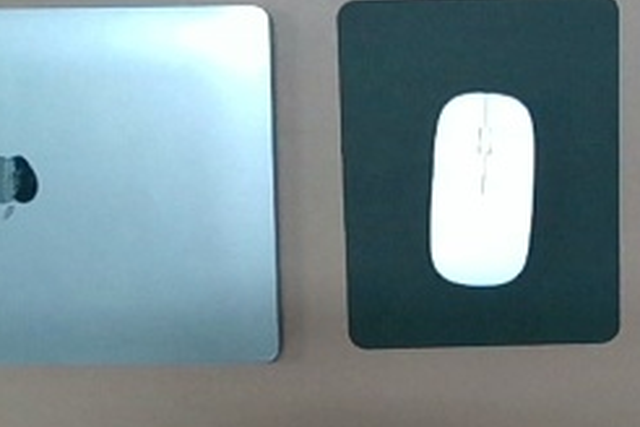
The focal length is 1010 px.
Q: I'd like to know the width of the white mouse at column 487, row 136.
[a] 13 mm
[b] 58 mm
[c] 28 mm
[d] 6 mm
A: [b] 58 mm
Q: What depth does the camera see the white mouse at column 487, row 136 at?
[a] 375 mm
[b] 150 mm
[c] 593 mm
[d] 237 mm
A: [c] 593 mm
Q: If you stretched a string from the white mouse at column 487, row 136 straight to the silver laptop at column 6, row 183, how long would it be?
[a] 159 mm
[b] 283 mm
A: [b] 283 mm
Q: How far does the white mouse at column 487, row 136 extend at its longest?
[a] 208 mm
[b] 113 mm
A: [b] 113 mm
